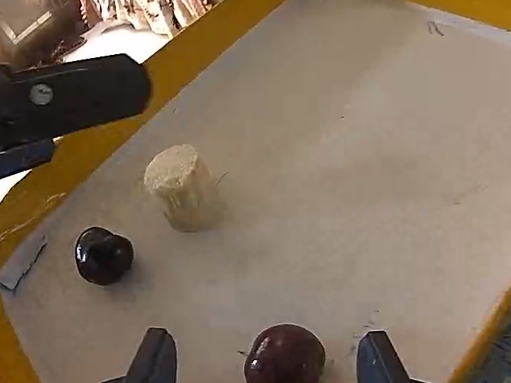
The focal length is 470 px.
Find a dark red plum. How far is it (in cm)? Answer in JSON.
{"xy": [285, 362], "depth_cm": 15.3}
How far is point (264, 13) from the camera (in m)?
0.302
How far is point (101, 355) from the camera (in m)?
0.201
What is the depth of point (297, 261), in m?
0.200
